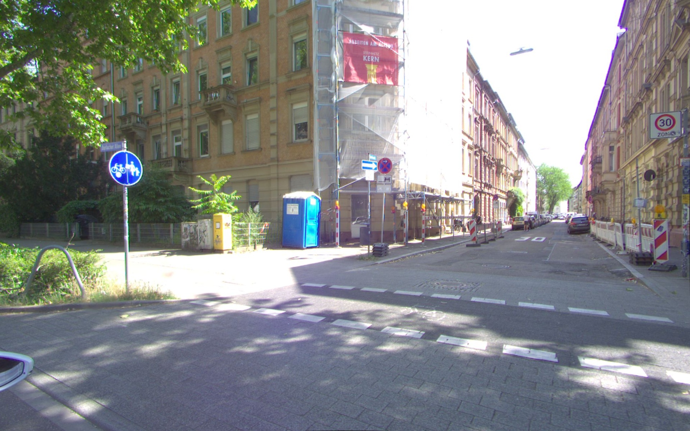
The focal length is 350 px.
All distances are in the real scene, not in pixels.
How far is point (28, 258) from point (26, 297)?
9.26ft

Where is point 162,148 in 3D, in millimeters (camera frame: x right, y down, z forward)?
(-14255, -5492, 27457)

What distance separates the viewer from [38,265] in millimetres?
6205

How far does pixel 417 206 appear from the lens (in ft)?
69.7

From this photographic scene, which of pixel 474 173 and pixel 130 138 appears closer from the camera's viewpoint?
pixel 130 138

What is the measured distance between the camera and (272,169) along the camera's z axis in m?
19.5

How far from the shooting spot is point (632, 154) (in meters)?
25.8

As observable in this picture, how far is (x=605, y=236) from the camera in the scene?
58.8 feet

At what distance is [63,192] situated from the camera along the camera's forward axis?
22657 mm

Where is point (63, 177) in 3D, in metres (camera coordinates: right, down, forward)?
(-18.76, -2.87, 23.46)

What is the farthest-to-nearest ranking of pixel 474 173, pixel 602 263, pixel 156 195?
pixel 474 173 → pixel 156 195 → pixel 602 263

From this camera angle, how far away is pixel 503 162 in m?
52.5

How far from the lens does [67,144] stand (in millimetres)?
24604

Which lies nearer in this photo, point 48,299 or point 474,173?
point 48,299

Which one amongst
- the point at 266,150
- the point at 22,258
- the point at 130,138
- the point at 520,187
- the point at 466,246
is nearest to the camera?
the point at 22,258

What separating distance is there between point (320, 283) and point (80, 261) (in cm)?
460

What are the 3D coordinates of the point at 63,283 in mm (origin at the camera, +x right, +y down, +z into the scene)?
(-5105, 1062, 6375)

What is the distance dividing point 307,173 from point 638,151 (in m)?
22.2

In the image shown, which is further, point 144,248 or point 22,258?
point 144,248

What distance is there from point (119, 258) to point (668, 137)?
15.9 meters

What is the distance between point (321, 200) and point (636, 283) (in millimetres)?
10610

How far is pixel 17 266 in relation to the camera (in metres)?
6.55

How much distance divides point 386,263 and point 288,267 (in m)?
3.28
